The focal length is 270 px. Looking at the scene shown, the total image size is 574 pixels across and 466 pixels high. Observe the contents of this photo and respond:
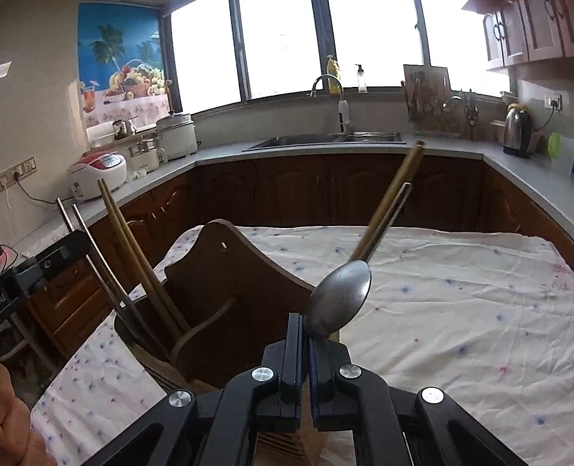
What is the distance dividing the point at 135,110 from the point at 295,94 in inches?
46.06

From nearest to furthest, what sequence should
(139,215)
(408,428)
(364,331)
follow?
(408,428) → (364,331) → (139,215)

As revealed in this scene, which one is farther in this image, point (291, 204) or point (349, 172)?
point (291, 204)

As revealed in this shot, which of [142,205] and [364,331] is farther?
[142,205]

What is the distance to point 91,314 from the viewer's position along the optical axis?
0.783m

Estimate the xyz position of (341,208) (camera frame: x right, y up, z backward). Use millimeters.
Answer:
(249, 115, -1219)

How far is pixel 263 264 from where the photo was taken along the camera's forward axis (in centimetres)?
15.1

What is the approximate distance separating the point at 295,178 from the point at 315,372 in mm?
1184

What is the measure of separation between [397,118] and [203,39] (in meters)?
1.621

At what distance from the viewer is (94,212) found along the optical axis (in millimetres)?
849

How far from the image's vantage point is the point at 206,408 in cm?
6.4

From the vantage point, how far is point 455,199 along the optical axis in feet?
3.308

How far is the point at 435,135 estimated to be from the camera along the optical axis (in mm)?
1226

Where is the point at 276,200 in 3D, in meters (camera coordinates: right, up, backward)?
(-0.050, 0.160, -1.304)

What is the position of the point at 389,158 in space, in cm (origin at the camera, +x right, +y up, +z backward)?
(42.8, 32.1, -104.5)

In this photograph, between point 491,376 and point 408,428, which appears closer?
point 408,428

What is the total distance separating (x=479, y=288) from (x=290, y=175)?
1022 millimetres

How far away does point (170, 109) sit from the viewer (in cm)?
195.5

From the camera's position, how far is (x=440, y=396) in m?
0.058

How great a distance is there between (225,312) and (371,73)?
180.4 cm

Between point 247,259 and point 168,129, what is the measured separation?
1684 millimetres

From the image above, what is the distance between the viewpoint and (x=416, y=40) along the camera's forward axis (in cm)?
125.6

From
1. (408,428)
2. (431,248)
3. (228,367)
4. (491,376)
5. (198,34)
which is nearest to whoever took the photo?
(408,428)
